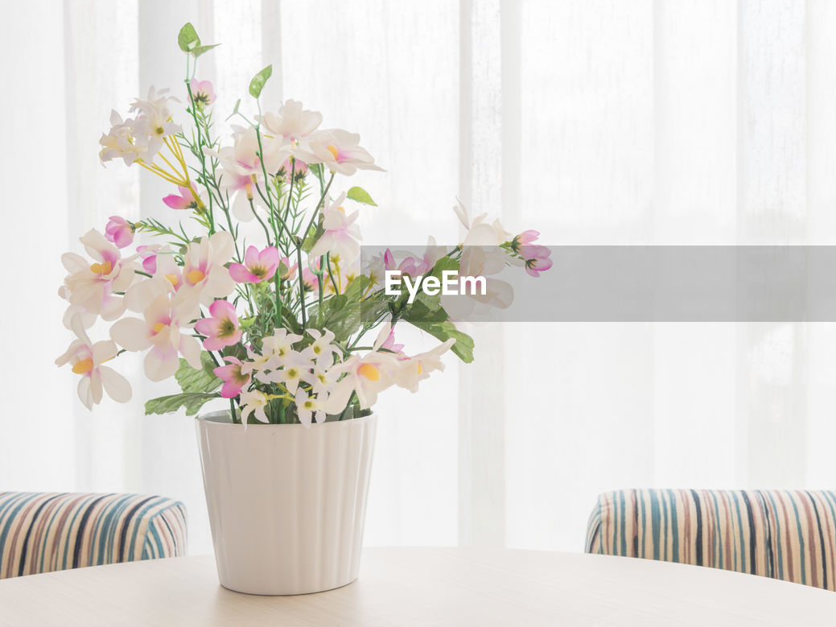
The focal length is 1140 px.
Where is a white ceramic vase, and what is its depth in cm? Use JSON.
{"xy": [286, 501], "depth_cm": 80.5}
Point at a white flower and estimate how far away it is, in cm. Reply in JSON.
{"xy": [480, 266], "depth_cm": 80.5}
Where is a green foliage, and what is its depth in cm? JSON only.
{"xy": [438, 322], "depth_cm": 81.6}
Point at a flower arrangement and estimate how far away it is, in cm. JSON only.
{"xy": [263, 266], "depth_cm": 76.4}
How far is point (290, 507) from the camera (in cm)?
80.6
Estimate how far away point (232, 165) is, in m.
0.794
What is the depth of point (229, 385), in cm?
76.1
